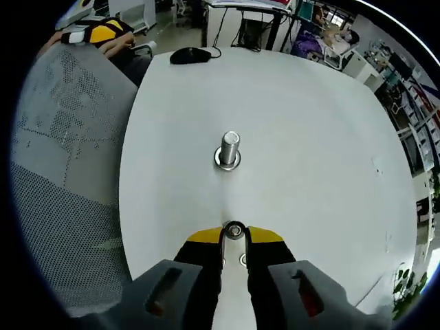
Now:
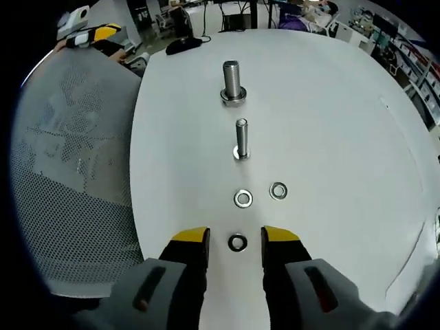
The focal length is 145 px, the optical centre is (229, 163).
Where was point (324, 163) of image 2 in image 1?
[293, 236]
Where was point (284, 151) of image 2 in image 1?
[260, 223]
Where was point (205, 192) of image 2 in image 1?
hidden
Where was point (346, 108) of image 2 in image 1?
[336, 176]
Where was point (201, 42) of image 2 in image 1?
[210, 57]
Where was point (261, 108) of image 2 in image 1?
[251, 174]
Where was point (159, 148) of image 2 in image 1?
[147, 194]
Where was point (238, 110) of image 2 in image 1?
[229, 171]
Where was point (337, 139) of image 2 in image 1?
[313, 214]
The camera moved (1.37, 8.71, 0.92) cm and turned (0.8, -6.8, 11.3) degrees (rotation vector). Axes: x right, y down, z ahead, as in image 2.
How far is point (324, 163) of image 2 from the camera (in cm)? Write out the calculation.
Same point in image 1: (293, 236)
Lens distortion: too large to triangulate
Depth by eye: about 15.5 cm
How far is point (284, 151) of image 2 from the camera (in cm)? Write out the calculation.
Same point in image 1: (260, 223)
Lens distortion: too large to triangulate
Depth by eye: about 16.6 cm
